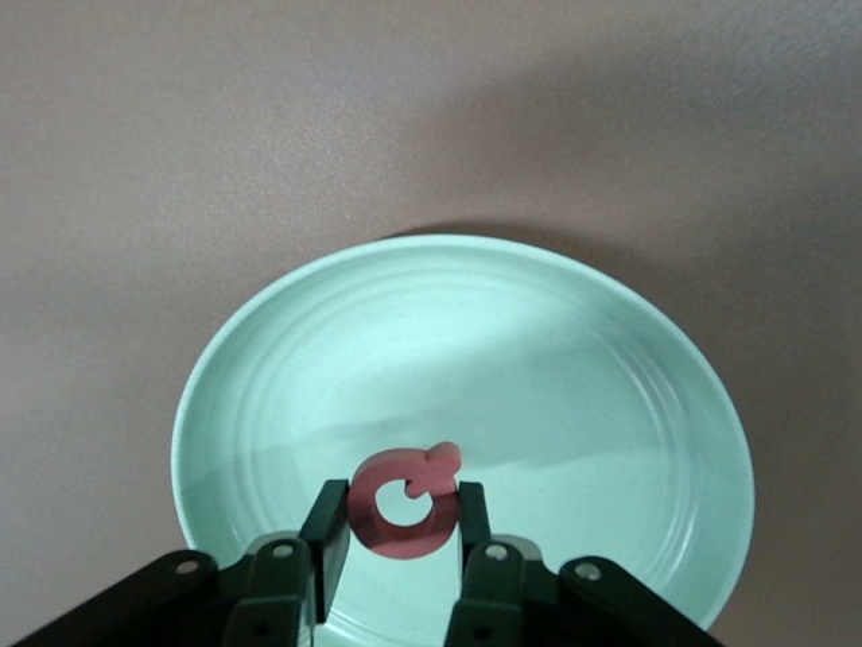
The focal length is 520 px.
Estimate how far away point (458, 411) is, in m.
0.19
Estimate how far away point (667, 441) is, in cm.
17.9
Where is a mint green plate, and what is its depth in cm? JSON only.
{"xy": [594, 423], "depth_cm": 18.6}
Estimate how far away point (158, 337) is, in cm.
20.0
